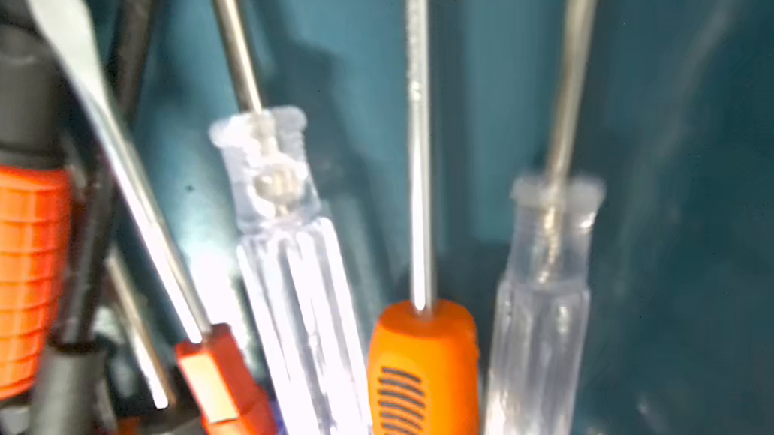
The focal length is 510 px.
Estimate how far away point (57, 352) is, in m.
0.086
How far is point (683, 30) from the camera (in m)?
0.078
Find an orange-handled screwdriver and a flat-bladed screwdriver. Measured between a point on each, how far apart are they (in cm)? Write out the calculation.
Orange-handled screwdriver: pixel (423, 341), depth ≈ 8.2 cm
Flat-bladed screwdriver: pixel (543, 294), depth ≈ 8.4 cm
Offset across the image ≈ 2.1 cm
Depth offset = 8.4 - 8.2 = 0.2 cm
Distance = sqrt(offset across the image^2 + depth offset^2) = sqrt(2.1^2 + 0.2^2) = 2.1 cm
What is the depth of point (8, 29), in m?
0.068
